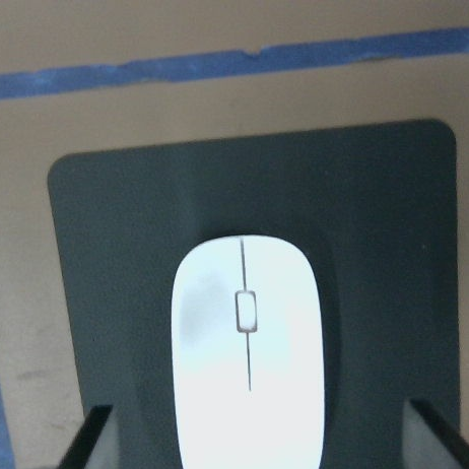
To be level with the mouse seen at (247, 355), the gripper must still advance 3 cm.
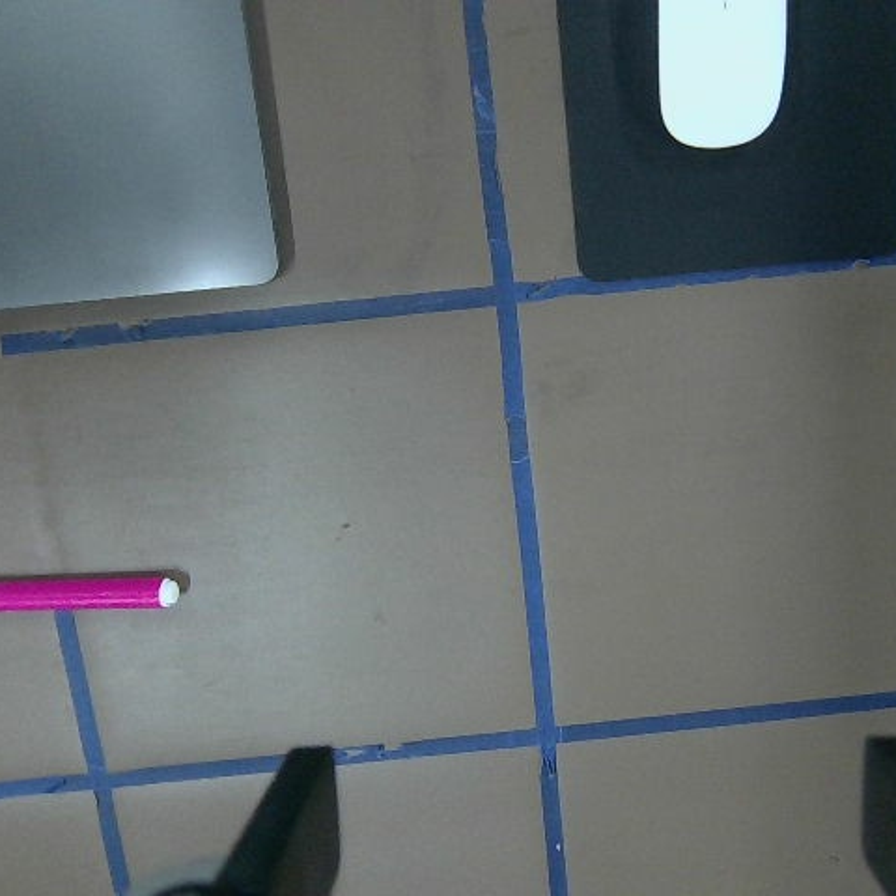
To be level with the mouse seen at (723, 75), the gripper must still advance 27 cm.
